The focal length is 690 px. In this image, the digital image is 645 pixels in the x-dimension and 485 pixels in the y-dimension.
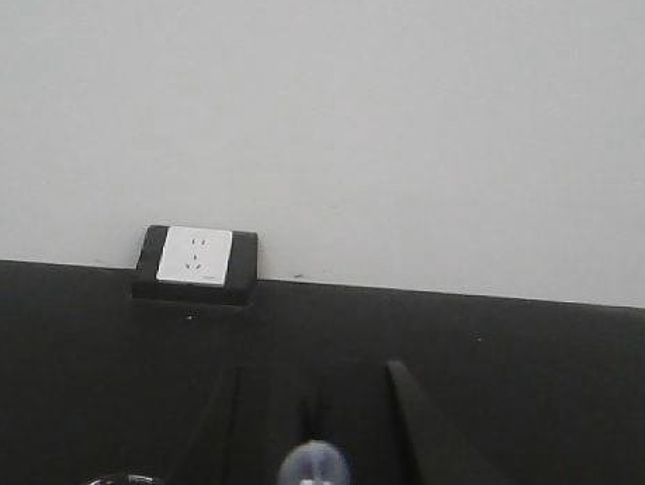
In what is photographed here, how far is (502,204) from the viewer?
2.917 feet

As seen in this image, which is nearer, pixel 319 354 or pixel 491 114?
pixel 319 354

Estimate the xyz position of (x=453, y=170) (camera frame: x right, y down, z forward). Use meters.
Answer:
(0.164, -0.091, 0.875)

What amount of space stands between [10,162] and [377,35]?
1.612 feet

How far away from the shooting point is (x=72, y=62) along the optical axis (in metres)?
0.839

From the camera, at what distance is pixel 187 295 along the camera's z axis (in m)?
0.855

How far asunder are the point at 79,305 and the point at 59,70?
288mm

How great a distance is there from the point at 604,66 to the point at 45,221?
72.8 cm

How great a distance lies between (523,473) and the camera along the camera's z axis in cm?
60.0

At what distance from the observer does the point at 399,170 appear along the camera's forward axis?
877 mm

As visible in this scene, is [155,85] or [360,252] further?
[360,252]

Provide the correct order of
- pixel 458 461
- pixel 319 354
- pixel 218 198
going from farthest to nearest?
pixel 218 198 > pixel 319 354 > pixel 458 461

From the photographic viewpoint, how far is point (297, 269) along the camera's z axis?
0.932 meters

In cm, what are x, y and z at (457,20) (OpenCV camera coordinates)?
(15.7, -25.9, 80.9)

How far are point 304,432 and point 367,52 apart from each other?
775 mm

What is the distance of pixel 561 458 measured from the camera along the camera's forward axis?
62.0cm

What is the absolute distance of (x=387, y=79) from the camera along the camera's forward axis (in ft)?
2.741

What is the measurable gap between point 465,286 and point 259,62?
397mm

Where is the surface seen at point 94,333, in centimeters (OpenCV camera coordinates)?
(-25.1, 10.1, 76.7)

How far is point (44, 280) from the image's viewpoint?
2.916 ft

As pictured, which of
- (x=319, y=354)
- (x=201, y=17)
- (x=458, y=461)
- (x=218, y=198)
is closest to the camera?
(x=458, y=461)

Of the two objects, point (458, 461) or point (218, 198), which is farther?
point (218, 198)

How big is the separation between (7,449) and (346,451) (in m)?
0.572
